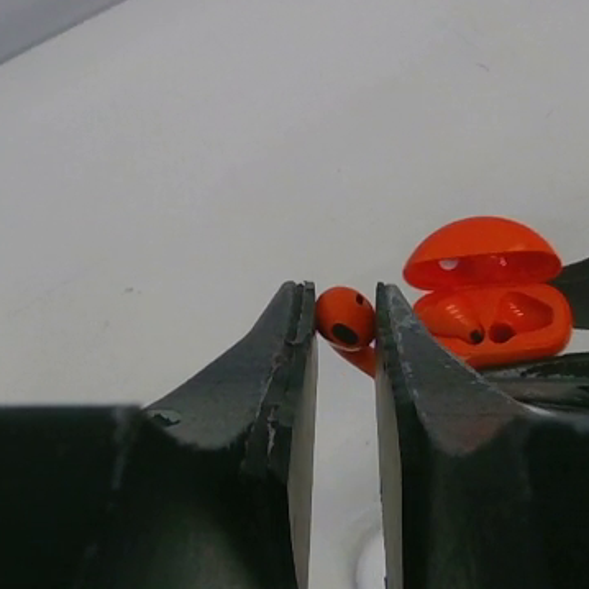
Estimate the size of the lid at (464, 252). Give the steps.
Physical size ≈ 4.1 cm
Endpoints: (411, 256), (550, 247)
Size in the image = √((550 - 411)² + (256 - 247)²) = 139 px
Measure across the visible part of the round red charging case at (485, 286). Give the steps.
Physical size ≈ 4.5 cm
Endpoints: (472, 219), (502, 365)
Size in the image = √((502 - 472)² + (365 - 219)²) = 149 px
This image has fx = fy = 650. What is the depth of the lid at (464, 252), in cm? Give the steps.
Distance = focal length · physical size / size in the image = 650 · 4.1 / 139 = 19.2 cm
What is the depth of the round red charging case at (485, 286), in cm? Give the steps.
Distance = focal length · physical size / size in the image = 650 · 4.5 / 149 = 19.6 cm
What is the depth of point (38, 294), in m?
0.45
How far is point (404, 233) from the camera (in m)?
0.45
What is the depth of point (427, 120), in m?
0.50
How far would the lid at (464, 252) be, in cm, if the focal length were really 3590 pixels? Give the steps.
Distance = focal length · physical size / size in the image = 3590 · 4.1 / 139 = 105.9 cm
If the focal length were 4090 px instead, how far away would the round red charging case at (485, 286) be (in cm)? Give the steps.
Distance = focal length · physical size / size in the image = 4090 · 4.5 / 149 = 123.5 cm
